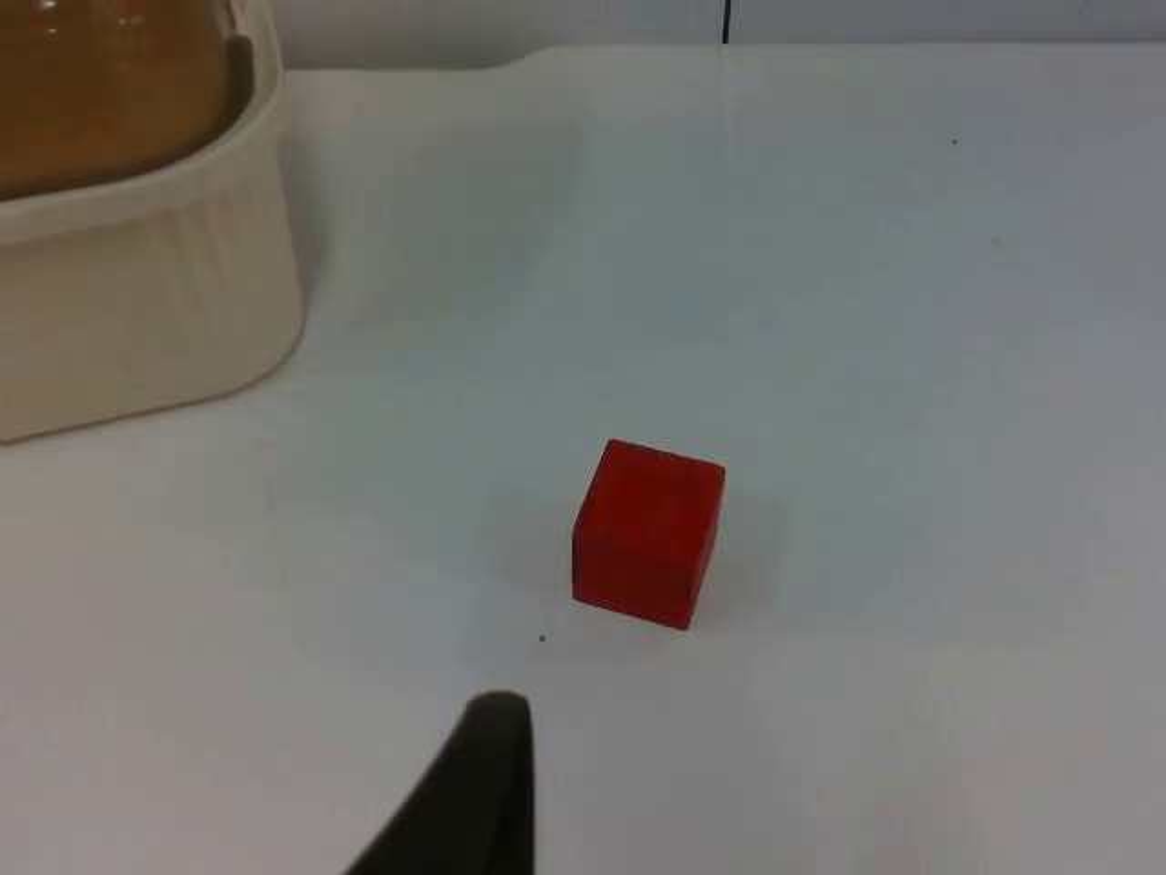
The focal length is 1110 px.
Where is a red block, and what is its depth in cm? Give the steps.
Location: (649, 533)
Opposite edges: (622, 614), (667, 452)
Size in the image = √((667 - 622)² + (614 - 452)²) = 168 px
True size ≈ 6.7 cm
Distance from the camera = focal length · true size / size in the image = 1110 · 6.7 / 168 = 44.3 cm
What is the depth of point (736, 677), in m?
0.426
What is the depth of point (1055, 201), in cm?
62.2
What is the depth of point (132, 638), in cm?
44.0
